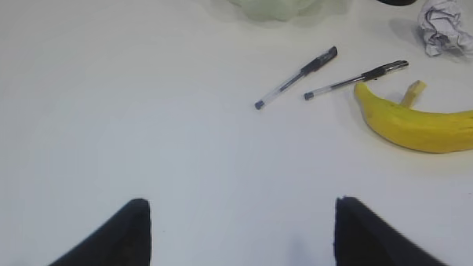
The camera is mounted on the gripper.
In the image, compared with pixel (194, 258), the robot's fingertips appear higher.
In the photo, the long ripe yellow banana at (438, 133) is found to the right of the gripper.
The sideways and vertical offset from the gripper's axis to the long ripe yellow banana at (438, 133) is 20 centimetres to the right and 8 centimetres down.
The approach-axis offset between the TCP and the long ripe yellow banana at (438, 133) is 27 centimetres.
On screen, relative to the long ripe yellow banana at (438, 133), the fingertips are lower.
